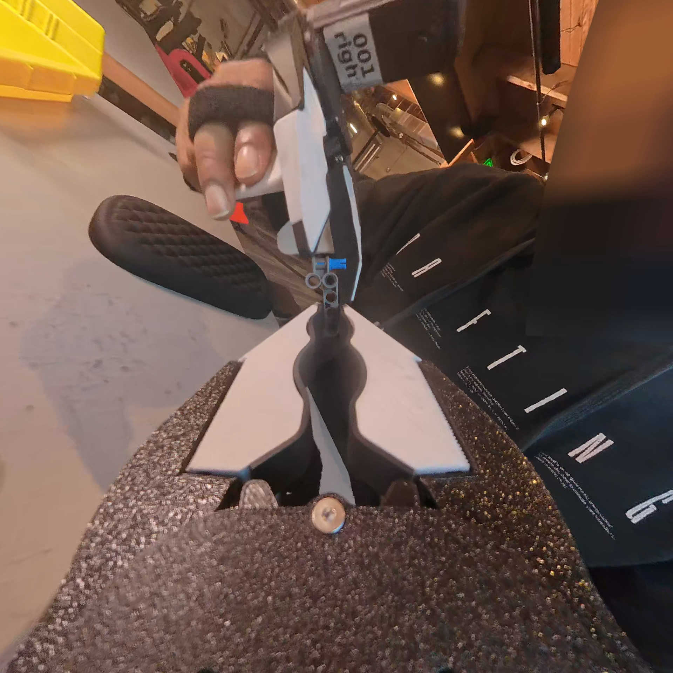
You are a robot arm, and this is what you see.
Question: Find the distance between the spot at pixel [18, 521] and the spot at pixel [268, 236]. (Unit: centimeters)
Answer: Roughly 194.9 cm in a straight line.

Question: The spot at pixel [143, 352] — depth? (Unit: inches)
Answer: Around 7.9 in.

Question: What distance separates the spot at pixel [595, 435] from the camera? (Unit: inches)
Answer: Depth: 7.9 in.

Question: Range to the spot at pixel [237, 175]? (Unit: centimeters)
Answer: About 14.1 cm from the camera.

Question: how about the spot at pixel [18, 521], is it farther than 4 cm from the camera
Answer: Yes

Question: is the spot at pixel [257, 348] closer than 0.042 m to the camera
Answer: No

